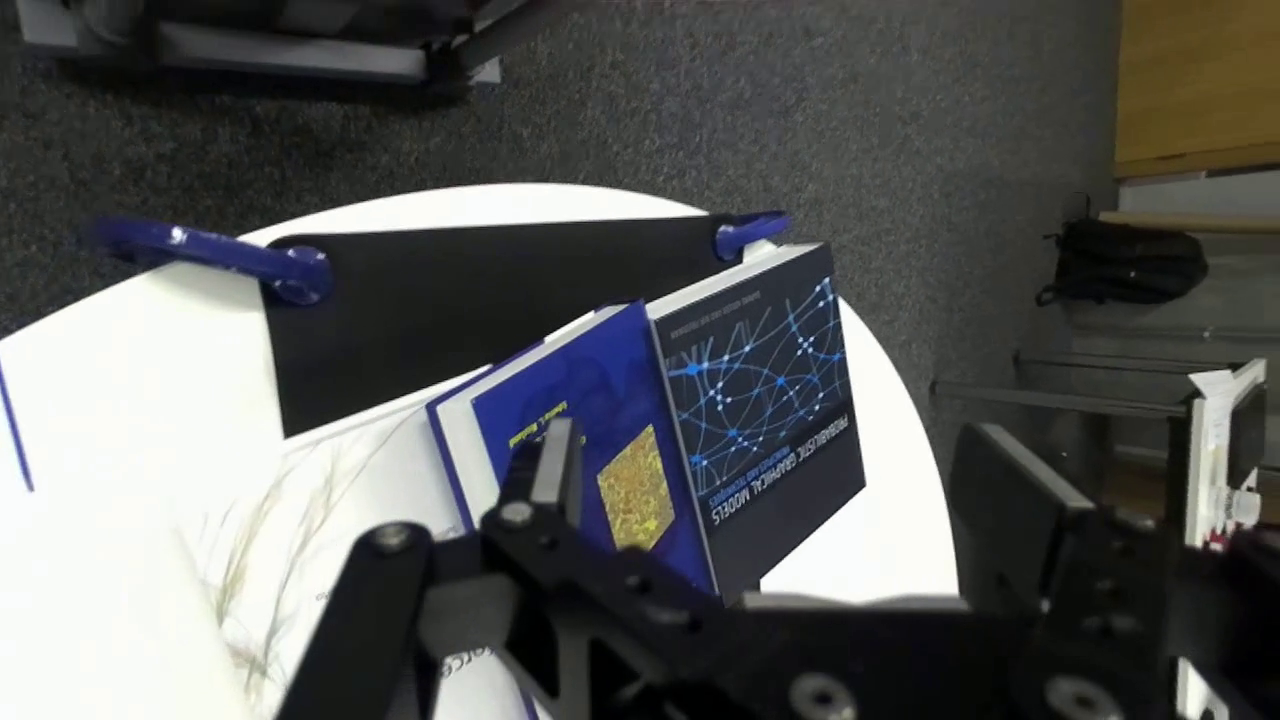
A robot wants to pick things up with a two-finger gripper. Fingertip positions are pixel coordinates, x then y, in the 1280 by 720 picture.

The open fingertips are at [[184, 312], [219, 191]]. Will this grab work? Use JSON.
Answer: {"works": true}

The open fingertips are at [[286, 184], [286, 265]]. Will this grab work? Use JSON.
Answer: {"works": false, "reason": "finger_hits_object"}

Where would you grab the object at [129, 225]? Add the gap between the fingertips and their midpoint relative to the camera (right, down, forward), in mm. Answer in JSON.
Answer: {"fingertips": [[227, 299], [233, 221]], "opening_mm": 38, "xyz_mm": [-195, -48, 334]}

